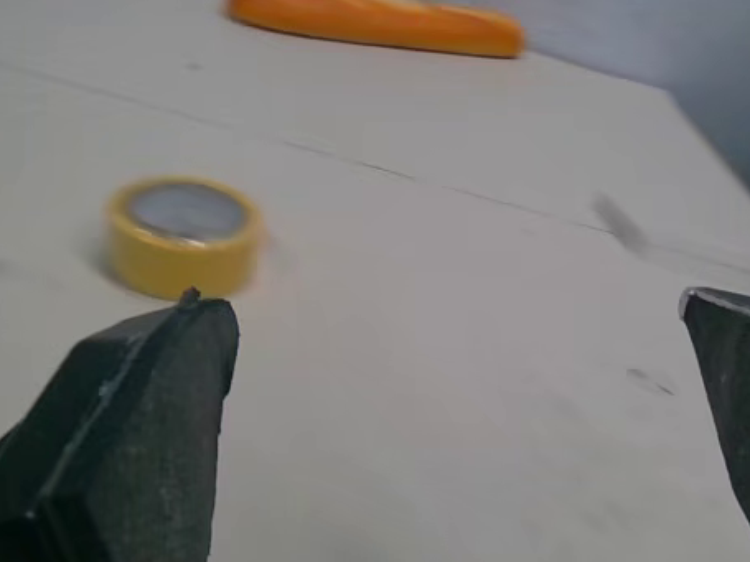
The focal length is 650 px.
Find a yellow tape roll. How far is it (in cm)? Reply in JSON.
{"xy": [185, 233], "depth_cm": 20.4}
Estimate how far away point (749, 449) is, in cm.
7.9
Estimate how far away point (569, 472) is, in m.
0.177
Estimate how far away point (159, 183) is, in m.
0.227
